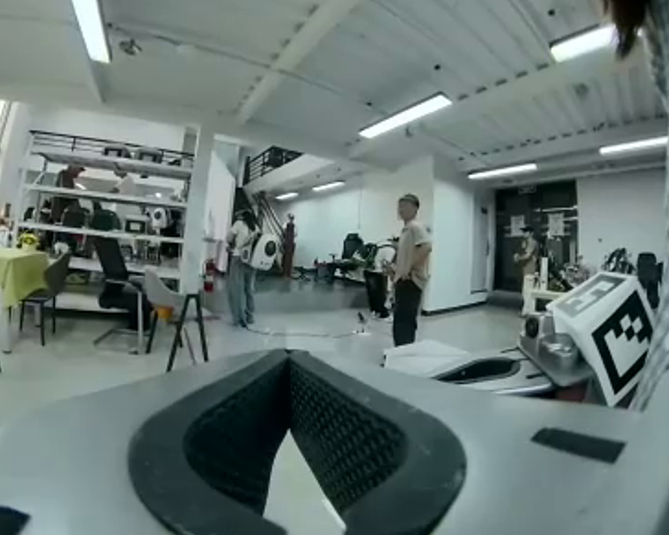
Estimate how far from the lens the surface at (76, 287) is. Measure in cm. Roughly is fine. ~259 centimetres
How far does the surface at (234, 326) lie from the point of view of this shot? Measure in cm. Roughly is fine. ~318 centimetres
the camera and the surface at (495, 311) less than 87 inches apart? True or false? False
